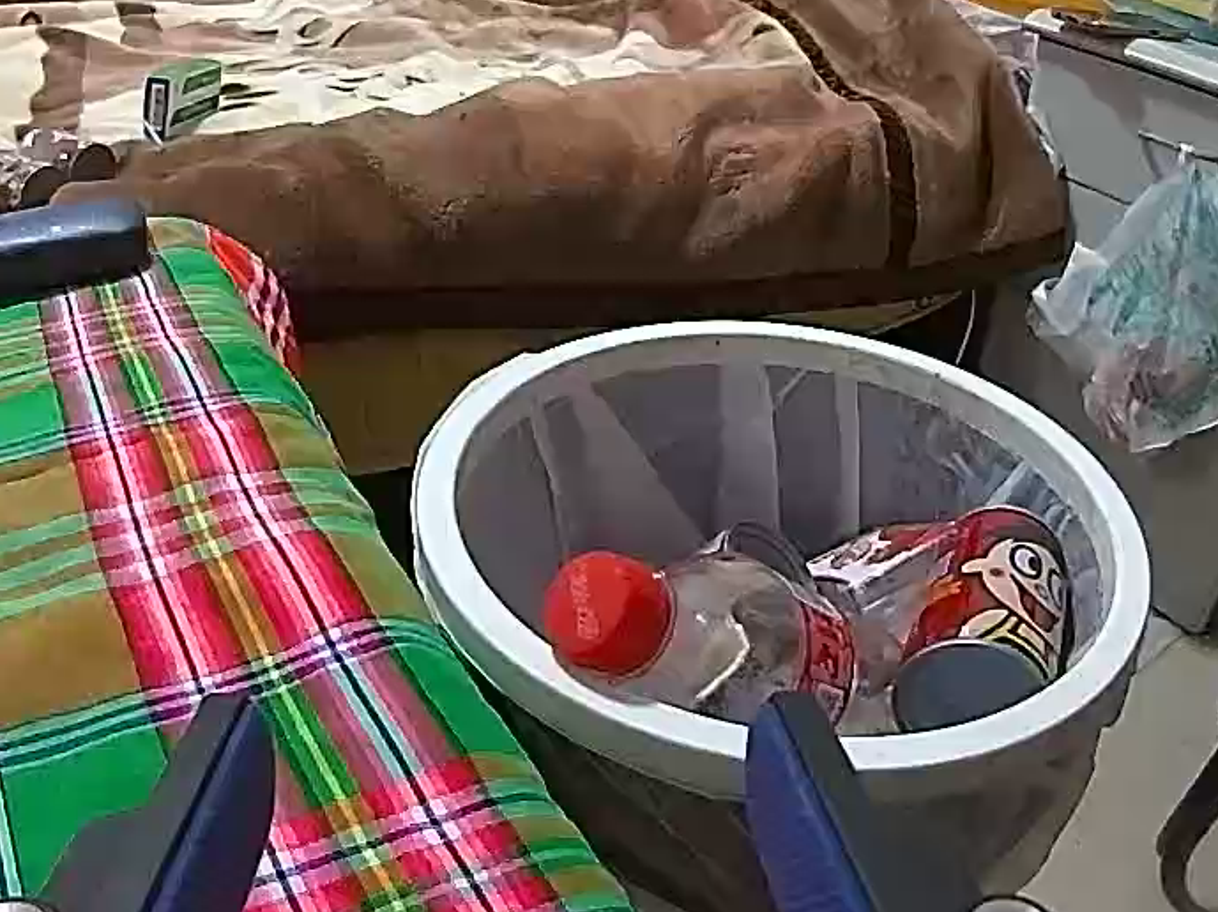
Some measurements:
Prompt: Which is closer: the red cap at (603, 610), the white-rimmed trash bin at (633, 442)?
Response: The red cap

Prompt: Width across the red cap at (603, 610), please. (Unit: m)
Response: 0.03 metres

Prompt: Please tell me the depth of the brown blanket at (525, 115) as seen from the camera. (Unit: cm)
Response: 86 centimetres

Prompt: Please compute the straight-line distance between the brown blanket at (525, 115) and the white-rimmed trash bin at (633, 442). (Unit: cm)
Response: 50 centimetres

